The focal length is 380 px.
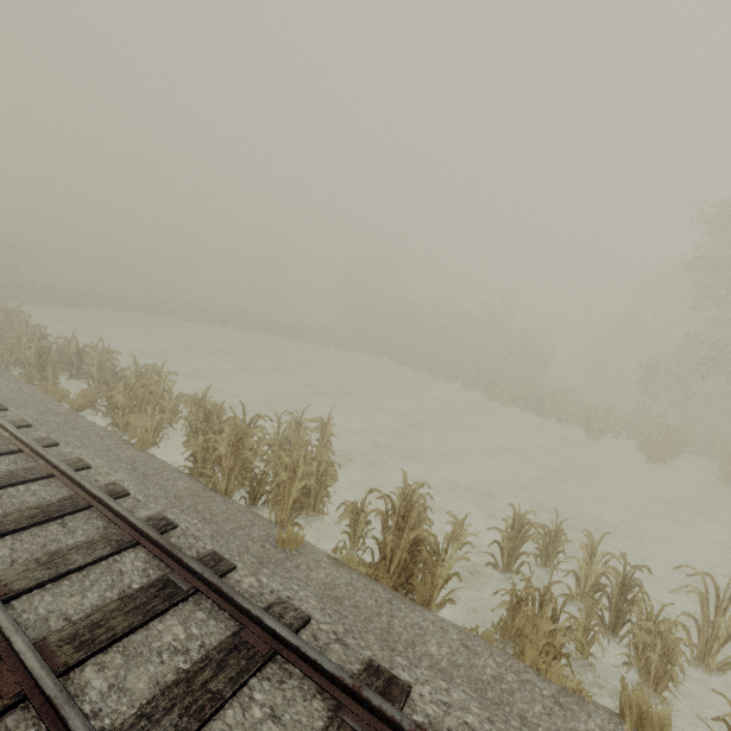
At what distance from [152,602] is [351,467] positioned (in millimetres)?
7471

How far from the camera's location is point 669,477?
14.9m

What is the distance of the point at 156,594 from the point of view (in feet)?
13.7

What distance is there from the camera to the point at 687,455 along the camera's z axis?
18078 millimetres

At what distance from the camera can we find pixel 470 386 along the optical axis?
84.5 ft

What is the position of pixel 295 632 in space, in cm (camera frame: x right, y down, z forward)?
(-74, 282, 403)

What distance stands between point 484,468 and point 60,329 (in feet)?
89.1

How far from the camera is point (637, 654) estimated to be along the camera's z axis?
531 cm

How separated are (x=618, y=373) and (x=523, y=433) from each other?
22.1 meters

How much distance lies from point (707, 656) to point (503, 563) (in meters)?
2.86

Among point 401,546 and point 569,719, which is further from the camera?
point 401,546

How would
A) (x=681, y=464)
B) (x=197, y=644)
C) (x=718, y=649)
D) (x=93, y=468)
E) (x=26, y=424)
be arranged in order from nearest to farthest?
(x=197, y=644)
(x=718, y=649)
(x=93, y=468)
(x=26, y=424)
(x=681, y=464)

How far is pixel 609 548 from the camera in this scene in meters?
9.09

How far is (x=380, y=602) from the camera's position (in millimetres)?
4944

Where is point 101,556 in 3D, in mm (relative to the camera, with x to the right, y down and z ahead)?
(-3177, 2310, 4585)

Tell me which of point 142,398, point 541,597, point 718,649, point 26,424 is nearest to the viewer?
point 541,597

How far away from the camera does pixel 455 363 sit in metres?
27.9

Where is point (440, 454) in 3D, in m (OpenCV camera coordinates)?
(2.68, 3.19, 13.60)

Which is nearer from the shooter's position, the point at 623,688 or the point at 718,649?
the point at 623,688

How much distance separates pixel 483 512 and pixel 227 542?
6.85 metres

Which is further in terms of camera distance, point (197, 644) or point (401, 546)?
point (401, 546)

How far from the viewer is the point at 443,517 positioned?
30.5 feet
